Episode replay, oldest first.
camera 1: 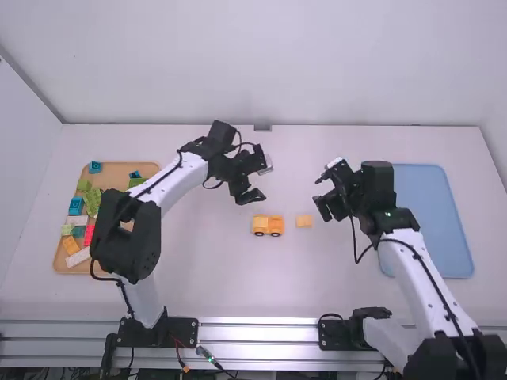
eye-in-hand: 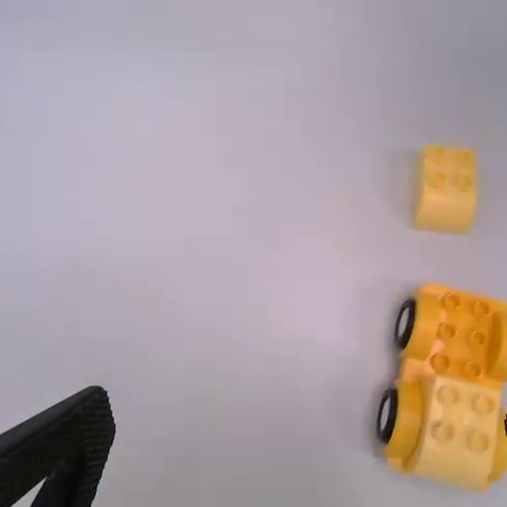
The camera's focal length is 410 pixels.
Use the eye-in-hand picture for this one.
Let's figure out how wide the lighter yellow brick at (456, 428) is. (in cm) 3.3
